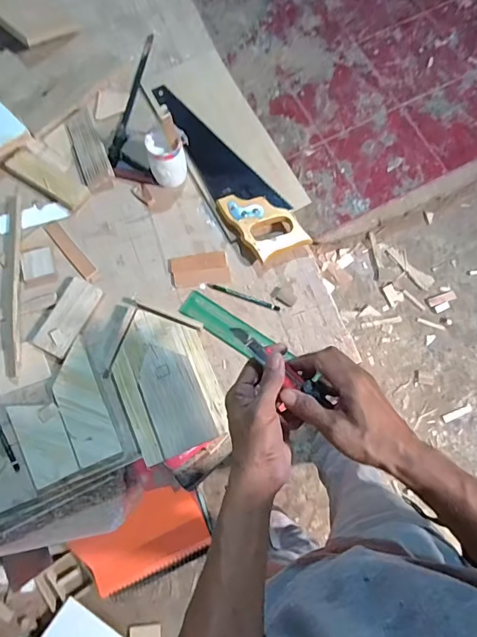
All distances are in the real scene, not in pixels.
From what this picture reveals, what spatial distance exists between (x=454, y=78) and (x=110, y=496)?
177.1 centimetres

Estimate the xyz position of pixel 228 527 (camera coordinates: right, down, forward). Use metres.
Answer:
(-0.009, 0.186, 0.381)

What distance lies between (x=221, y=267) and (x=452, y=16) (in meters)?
1.66

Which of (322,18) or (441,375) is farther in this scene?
(322,18)

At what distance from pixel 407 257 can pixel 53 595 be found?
5.058 feet

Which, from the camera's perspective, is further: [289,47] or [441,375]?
[289,47]

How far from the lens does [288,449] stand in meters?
0.45

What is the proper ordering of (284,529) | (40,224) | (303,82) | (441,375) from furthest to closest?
(303,82) → (441,375) → (284,529) → (40,224)

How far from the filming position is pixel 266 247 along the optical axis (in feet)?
2.32

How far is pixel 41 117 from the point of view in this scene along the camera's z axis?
0.80 meters

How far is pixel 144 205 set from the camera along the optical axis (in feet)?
2.49

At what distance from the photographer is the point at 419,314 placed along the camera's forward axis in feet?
4.70

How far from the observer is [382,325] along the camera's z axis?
143.0cm

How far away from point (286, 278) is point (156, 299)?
221 mm

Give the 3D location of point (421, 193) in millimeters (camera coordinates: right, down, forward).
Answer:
(624, -424, 1455)

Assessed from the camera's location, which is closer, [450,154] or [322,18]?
[450,154]

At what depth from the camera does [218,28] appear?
1.64 metres

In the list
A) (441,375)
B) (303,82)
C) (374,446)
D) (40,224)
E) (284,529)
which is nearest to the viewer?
(374,446)

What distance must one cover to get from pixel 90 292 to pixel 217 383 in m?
0.26

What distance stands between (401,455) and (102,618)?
127.4 cm

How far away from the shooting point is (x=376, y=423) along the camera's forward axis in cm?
38.5

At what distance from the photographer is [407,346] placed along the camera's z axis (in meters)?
1.40

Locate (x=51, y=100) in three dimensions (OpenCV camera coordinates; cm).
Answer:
(-35.1, -40.9, 80.2)
